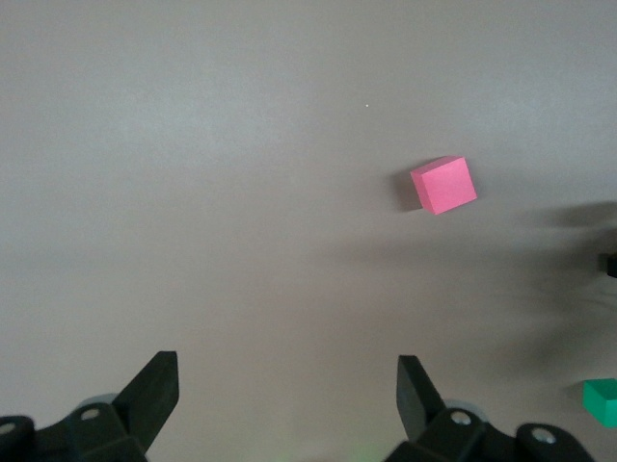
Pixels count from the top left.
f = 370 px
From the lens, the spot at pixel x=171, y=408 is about 14.5 centimetres away.
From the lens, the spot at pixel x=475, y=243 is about 56.6 centimetres away.
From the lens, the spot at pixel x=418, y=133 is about 53.0 centimetres away.
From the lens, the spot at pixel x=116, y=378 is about 63.3 centimetres away.
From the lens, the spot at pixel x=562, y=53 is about 50.4 centimetres away.
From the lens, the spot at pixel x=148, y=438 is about 12.6 centimetres away.
